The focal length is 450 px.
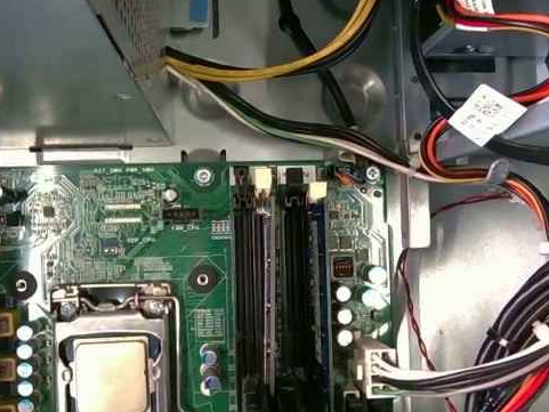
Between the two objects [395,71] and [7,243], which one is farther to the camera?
[395,71]

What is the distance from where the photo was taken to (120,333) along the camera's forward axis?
17.9 centimetres

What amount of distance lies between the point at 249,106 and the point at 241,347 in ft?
0.323

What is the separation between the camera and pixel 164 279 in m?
0.187

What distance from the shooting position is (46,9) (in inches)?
2.84

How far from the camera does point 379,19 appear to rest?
217 mm

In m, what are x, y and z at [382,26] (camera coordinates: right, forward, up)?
(0.050, 0.217, 0.084)

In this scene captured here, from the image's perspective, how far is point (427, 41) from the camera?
20.4cm

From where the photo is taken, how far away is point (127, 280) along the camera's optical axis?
185 millimetres

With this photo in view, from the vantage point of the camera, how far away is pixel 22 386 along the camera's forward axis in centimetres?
17.1

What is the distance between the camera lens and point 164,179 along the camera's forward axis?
0.190 m

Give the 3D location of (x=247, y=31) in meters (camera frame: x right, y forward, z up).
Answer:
(-0.013, 0.209, 0.080)

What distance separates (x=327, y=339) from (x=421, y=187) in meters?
0.083

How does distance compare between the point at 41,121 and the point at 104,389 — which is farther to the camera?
the point at 104,389

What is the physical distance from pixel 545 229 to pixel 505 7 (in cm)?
8.0

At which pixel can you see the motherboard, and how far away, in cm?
[107, 223], 18.6 cm

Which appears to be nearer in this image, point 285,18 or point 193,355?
point 193,355

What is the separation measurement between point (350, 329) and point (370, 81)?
11.3cm
